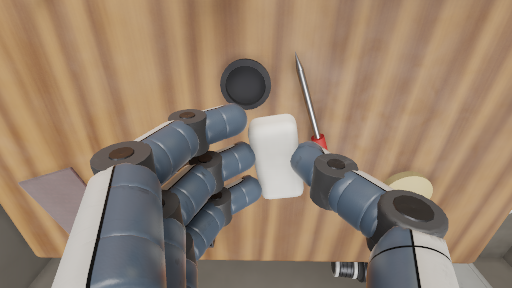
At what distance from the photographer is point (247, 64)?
0.254m

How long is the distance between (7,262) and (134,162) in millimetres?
1898

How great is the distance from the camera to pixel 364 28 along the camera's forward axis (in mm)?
243

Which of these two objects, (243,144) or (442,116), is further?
(442,116)

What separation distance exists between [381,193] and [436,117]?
0.262 m

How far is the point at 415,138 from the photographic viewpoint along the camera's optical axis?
30.3cm

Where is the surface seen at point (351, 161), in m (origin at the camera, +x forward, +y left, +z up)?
(0.113, -0.044, -0.008)

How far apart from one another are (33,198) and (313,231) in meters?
0.422

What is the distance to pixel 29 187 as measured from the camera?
34.4 centimetres

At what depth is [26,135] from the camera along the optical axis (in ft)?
1.008

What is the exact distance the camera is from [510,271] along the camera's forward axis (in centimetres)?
153.4

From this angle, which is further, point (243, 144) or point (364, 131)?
point (364, 131)

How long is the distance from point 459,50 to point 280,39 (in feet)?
0.610

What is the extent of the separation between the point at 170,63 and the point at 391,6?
22.8 cm

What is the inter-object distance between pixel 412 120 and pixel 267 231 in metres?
0.258

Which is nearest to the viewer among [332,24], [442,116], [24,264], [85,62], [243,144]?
[243,144]

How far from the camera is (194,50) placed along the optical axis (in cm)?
25.5

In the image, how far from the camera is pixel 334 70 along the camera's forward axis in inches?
10.37

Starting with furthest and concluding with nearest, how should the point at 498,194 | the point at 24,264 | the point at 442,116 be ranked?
the point at 24,264, the point at 498,194, the point at 442,116

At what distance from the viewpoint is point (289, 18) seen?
239mm

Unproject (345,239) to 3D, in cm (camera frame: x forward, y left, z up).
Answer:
(39.7, -14.6, -15.6)

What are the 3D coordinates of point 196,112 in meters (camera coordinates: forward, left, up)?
(0.107, 0.026, 0.014)
